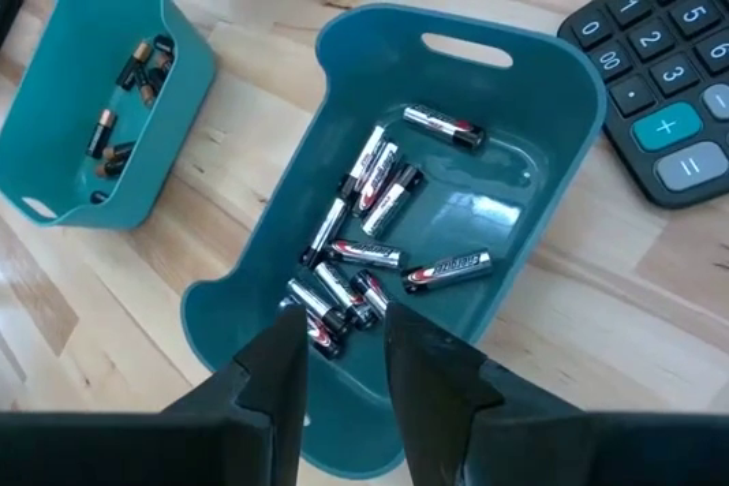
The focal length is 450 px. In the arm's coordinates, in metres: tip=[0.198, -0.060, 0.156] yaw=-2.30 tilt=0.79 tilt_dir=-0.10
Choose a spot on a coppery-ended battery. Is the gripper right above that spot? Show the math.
Coppery-ended battery: pixel (98, 141)
Where the gripper would land: (472, 349)
Gap right in the picture ≈ -0.319 m
Gap up in the picture ≈ 0.200 m
Picture right, in the arm's axes = (cos(yaw), sin(yaw)) = (cos(-2.30), sin(-2.30)) = (-0.666, -0.746)
Picture up, in the arm's axes = (-sin(yaw), cos(yaw)) = (0.746, -0.666)
Move = gap right × picture right + gap up × picture up = -0.319 × (-0.666, -0.746) + 0.200 × (0.746, -0.666) = (0.362, 0.105) m
Goal = tip + move = (0.198, -0.060) + (0.362, 0.105) = (0.560, 0.045) m
Length of the move = √(0.362² + 0.105²) = 0.377 m
Lined up (within 0.02 m)? 0.377 ≥ 0.02, so no
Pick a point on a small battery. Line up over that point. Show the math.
Small battery: pixel (466, 266)
Where the gripper would land: (472, 349)
Gap right in the picture ≈ 0.003 m
Gap up in the picture ≈ 0.043 m
Picture right, in the arm's axes = (cos(yaw), sin(yaw)) = (cos(-2.30), sin(-2.30)) = (-0.666, -0.746)
Picture up, in the arm's axes = (-sin(yaw), cos(yaw)) = (0.746, -0.666)
Move = gap right × picture right + gap up × picture up = 0.003 × (-0.666, -0.746) + 0.043 × (0.746, -0.666) = (0.030, -0.031) m
Goal = tip + move = (0.198, -0.060) + (0.030, -0.031) = (0.228, -0.091) m
Length of the move = √(0.030² + (-0.031)²) = 0.043 m
Lined up before the move (within 0.02 m)? 0.043 ≥ 0.02, so no
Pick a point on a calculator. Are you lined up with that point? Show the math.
Calculator: pixel (654, 43)
Where the gripper would land: (472, 349)
Gap right in the picture ≈ 0.098 m
Gap up in the picture ≈ 0.139 m
Picture right, in the arm's axes = (cos(yaw), sin(yaw)) = (cos(-2.30), sin(-2.30)) = (-0.666, -0.746)
Picture up, in the arm's axes = (-sin(yaw), cos(yaw)) = (0.746, -0.666)
Move = gap right × picture right + gap up × picture up = 0.098 × (-0.666, -0.746) + 0.139 × (0.746, -0.666) = (0.038, -0.166) m
Goal = tip + move = (0.198, -0.060) + (0.038, -0.166) = (0.236, -0.226) m
Length of the move = √(0.038² + (-0.166)²) = 0.170 m
Lined up (within 0.02 m)? 0.170 ≥ 0.02, so no
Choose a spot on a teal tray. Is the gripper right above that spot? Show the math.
Teal tray: pixel (47, 182)
Where the gripper would land: (472, 349)
Gap right in the picture ≈ -0.356 m
Gap up in the picture ≈ 0.157 m
Picture right, in the arm's axes = (cos(yaw), sin(yaw)) = (cos(-2.30), sin(-2.30)) = (-0.666, -0.746)
Picture up, in the arm's axes = (-sin(yaw), cos(yaw)) = (0.746, -0.666)
Move = gap right × picture right + gap up × picture up = -0.356 × (-0.666, -0.746) + 0.157 × (0.746, -0.666) = (0.354, 0.161) m
Goal = tip + move = (0.198, -0.060) + (0.354, 0.161) = (0.552, 0.101) m
Length of the move = √(0.354² + 0.161²) = 0.389 m
Lined up (within 0.02 m)? 0.389 ≥ 0.02, so no
